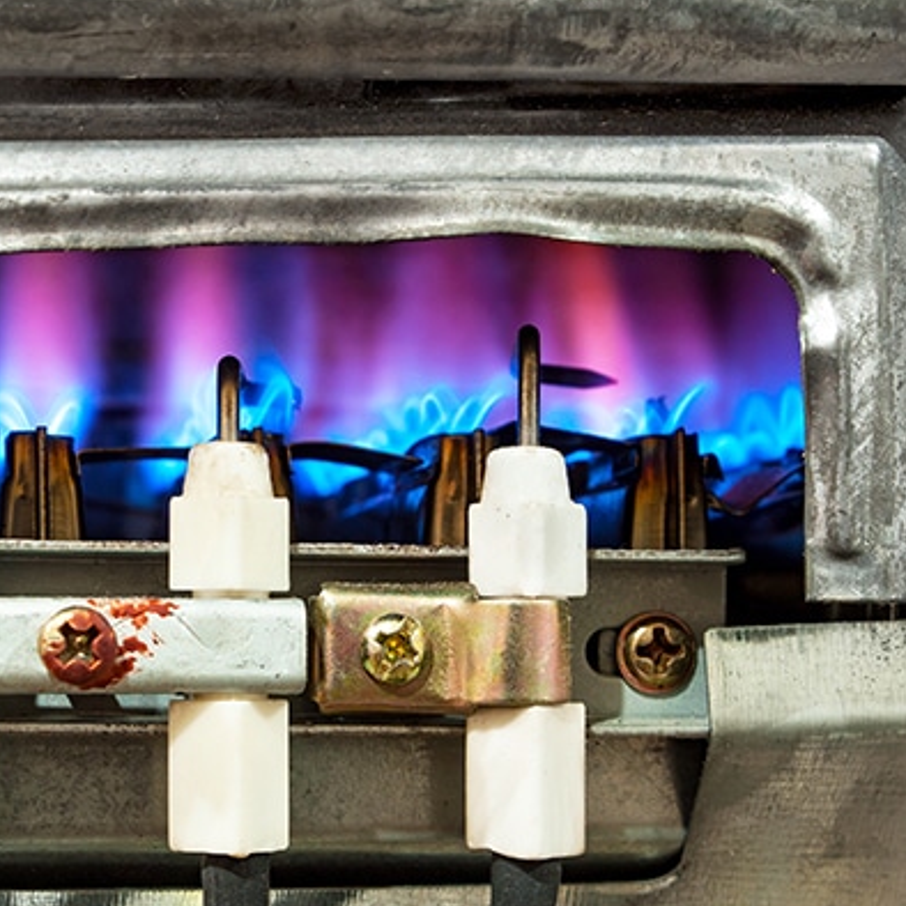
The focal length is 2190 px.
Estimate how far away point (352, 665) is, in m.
0.19
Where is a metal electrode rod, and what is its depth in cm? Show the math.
Pixel: (530, 387)
Opposite edges: (530, 327), (530, 444)
Span in pixels = 444 - 327 = 117 px
Real span ~ 1.1 cm
Depth = focal length * real span / span in pixels = 2190 * 1.1 / 117 = 20.6 cm
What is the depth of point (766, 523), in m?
0.21
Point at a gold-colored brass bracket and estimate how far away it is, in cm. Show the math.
Pixel: (433, 649)
Opposite edges: (311, 647), (566, 651)
Span in pixels = sqrt((566 - 311)**2 + (651 - 647)**2) = 255 px
Real span ~ 2.2 cm
Depth = focal length * real span / span in pixels = 2190 * 2.2 / 255 = 18.9 cm
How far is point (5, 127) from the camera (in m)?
0.19
